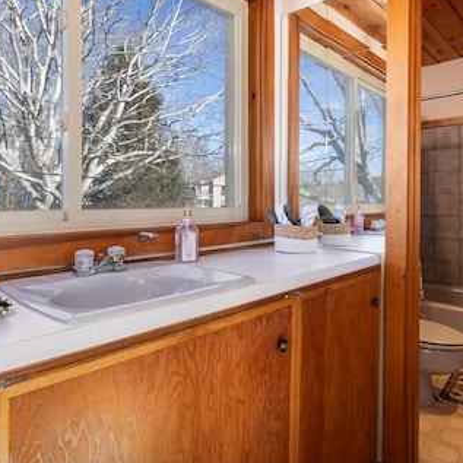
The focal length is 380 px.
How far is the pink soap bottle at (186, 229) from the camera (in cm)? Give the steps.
Edge pixels: (186, 202), (186, 262)
Physical size ≈ 22.0 cm
Size in pixels = 262 − 202 = 60 px
Distance from the camera = focal length × physical size ÷ size in pixels = 380 × 22.0 ÷ 60 = 139.3 cm
